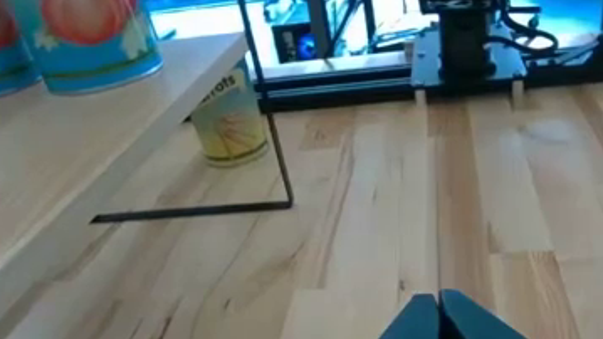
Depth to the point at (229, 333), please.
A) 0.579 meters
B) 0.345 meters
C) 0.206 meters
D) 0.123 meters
B

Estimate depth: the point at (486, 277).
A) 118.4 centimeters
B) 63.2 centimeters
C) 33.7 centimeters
C

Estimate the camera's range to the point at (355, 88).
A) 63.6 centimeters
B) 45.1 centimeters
A

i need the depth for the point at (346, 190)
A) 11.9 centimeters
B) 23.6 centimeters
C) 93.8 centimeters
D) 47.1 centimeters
D

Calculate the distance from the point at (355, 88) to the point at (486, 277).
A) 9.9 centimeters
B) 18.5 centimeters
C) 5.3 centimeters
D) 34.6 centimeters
D

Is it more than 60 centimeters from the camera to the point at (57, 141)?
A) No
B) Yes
A

